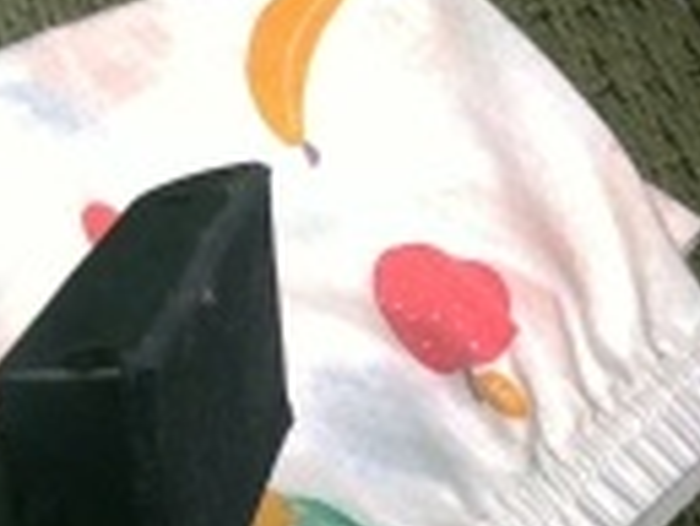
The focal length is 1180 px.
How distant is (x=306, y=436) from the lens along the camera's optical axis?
8.20 inches

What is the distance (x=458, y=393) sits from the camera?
212mm

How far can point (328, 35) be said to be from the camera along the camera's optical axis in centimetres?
25.1

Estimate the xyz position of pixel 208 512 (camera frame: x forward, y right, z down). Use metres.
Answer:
(0.090, -0.010, 0.019)

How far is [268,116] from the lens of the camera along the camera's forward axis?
244mm

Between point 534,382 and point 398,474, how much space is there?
30 mm

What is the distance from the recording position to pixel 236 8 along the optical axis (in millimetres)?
249

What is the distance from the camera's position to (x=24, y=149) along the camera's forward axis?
219mm

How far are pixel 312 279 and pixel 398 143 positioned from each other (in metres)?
0.038

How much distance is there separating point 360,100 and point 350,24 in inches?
0.69

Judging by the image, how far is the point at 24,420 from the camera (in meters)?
0.080

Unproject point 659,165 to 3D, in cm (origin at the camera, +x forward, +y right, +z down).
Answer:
(26.7, 7.2, -2.3)

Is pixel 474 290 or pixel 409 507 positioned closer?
pixel 409 507

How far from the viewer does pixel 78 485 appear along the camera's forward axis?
8.1 cm

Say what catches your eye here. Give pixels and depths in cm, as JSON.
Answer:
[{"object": "folded cloth", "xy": [322, 355], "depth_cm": 21.7}]

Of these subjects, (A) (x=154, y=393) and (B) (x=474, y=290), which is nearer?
(A) (x=154, y=393)

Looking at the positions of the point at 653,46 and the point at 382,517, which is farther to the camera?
the point at 653,46

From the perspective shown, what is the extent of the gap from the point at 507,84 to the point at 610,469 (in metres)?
0.085
